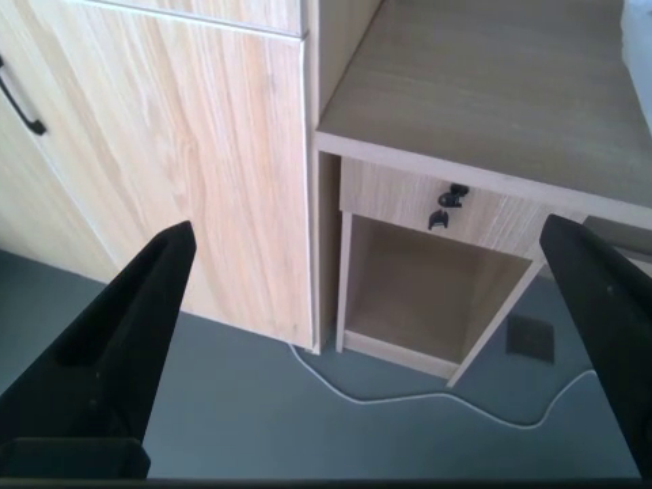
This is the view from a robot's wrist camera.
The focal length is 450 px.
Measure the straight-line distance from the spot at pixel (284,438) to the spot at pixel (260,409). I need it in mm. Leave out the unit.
80
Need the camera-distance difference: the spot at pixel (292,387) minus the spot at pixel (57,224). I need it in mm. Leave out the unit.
146
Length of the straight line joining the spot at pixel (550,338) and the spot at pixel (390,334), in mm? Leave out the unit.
420
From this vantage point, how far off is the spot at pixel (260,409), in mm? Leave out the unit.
966
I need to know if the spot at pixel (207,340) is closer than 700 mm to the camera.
No
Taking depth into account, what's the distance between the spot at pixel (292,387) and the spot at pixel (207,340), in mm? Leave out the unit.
234
